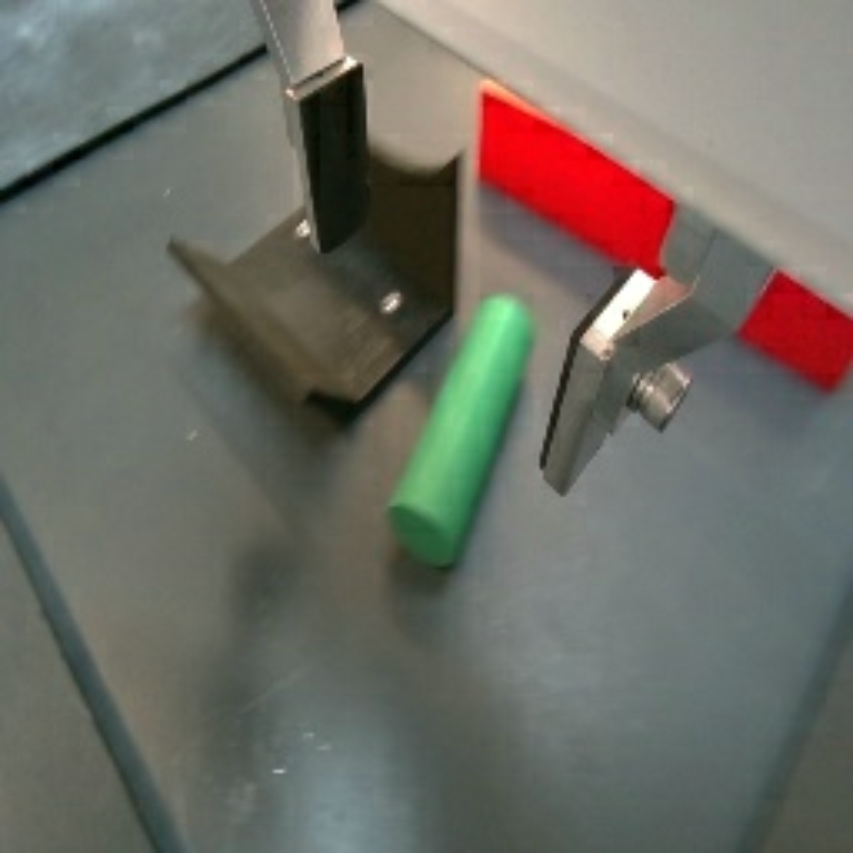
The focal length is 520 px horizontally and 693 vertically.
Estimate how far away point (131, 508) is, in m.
0.246
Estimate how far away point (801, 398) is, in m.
0.263
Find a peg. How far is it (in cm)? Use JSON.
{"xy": [464, 428], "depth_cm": 22.4}
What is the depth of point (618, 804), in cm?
18.4
